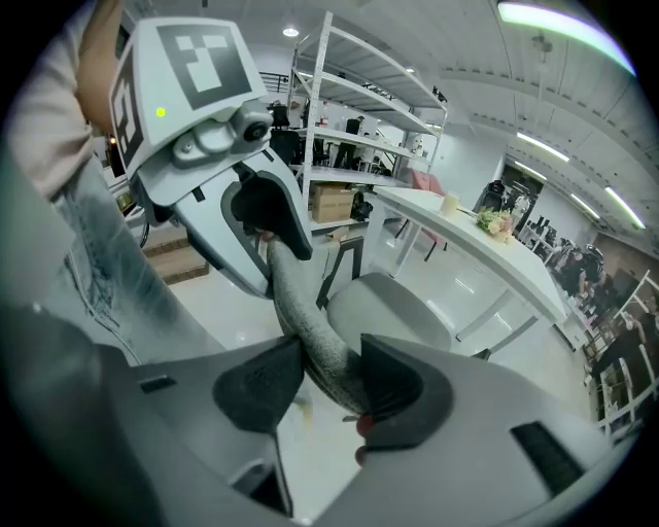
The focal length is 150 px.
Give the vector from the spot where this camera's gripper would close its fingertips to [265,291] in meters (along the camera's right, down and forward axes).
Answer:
(-0.047, -0.026, 0.012)

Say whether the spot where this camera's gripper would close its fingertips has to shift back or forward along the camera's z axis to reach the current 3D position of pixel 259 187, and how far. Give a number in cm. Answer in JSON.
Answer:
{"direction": "forward", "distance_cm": 2.7}

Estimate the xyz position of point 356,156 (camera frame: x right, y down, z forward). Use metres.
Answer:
(0.670, -2.730, 3.687)

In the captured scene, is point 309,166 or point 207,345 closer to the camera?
point 207,345

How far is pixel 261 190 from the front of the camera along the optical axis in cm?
13.7

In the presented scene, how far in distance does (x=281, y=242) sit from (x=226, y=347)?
37.01 inches

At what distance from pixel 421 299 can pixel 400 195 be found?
3.261 ft

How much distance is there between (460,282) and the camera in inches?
56.23

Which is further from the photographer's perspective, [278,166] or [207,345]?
[207,345]

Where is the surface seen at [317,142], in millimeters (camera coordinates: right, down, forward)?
(-307, -2533, 2902)

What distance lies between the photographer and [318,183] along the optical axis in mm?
1389

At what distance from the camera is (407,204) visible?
1.693 feet

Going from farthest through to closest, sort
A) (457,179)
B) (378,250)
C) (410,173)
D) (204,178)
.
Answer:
1. (457,179)
2. (410,173)
3. (378,250)
4. (204,178)

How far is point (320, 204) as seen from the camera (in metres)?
1.394

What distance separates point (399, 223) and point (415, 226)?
4.786ft

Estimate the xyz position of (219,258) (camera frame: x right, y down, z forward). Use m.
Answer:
(-0.076, 0.000, 0.092)

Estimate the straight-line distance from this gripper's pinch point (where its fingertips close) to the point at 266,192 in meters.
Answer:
0.135

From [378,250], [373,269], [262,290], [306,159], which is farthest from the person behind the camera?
[378,250]

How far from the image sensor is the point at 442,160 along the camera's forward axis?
409.2 cm

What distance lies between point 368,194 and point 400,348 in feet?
6.723

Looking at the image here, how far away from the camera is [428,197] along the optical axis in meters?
0.688

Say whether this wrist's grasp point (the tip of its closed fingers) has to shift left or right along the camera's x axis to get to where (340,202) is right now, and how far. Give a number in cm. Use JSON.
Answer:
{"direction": "right", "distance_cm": 9.2}

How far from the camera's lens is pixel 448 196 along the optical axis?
1.392 ft

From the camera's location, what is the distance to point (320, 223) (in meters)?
1.527

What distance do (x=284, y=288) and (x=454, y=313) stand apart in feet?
5.062

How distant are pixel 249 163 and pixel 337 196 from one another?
1.421 metres

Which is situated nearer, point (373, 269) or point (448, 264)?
point (373, 269)
